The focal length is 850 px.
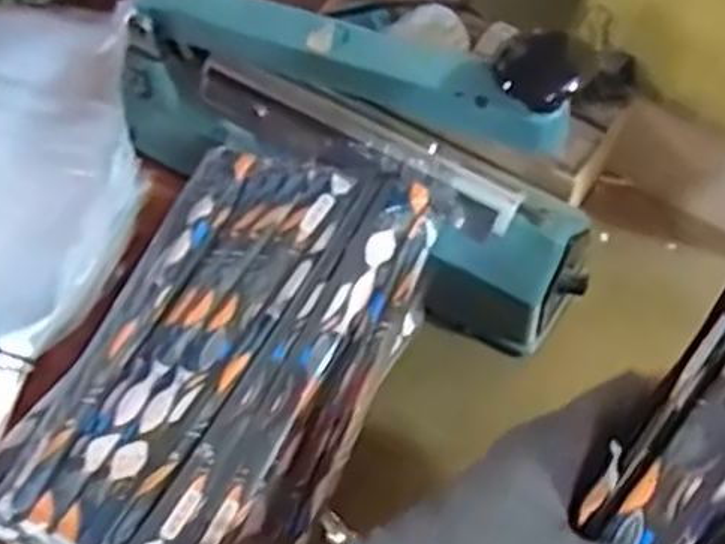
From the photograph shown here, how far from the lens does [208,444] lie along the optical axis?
40.4 centimetres

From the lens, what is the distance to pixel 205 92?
54.0 centimetres

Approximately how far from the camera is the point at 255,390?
16.32 inches

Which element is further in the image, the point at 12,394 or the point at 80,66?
the point at 80,66

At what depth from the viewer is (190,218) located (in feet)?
1.548

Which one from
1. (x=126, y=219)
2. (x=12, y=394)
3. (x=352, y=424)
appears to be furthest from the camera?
(x=126, y=219)

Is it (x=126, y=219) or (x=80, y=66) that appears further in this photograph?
(x=80, y=66)

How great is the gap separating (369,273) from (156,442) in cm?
13.3

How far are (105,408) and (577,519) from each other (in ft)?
0.792

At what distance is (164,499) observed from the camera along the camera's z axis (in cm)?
39.2

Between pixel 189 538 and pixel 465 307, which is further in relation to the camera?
pixel 465 307

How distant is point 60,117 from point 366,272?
0.258 meters

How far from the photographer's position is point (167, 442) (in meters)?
0.406

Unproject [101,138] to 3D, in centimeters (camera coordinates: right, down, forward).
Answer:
(-16.6, -8.4, 57.0)

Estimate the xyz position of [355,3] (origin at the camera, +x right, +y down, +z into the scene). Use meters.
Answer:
(-0.003, -0.174, 0.581)

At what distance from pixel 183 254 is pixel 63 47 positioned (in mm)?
263

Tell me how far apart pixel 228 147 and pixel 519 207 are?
0.174 m

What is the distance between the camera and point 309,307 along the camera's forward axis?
17.00 inches

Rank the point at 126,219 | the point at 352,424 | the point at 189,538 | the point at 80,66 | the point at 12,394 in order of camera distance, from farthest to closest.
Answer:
1. the point at 80,66
2. the point at 126,219
3. the point at 12,394
4. the point at 352,424
5. the point at 189,538

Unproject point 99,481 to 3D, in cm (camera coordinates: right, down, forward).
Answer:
(-12.2, 9.8, 39.9)

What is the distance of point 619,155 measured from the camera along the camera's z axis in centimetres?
54.3

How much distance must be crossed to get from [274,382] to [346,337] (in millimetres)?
43

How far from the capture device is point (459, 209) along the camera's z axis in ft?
1.562
